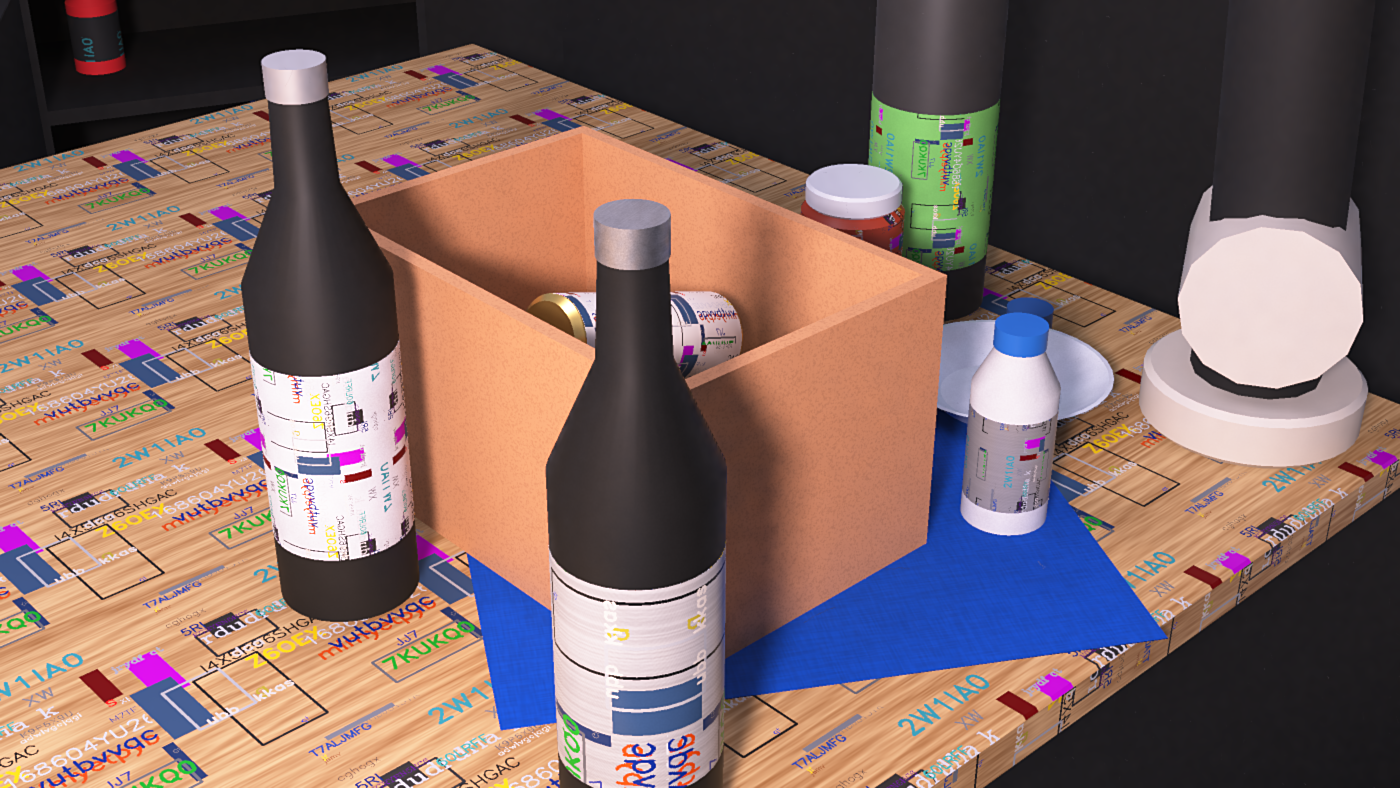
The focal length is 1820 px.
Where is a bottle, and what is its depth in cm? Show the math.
Location: (637, 538)
Edges: (546, 493), (726, 493)
Span in the image = 726 - 546 = 180 px
Real span ~ 7.4 cm
Distance from the camera = focal length * real span / span in the image = 1820 * 7.4 / 180 = 74.8 cm
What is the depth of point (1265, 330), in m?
1.083
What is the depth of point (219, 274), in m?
1.355
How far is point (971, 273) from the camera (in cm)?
128.4
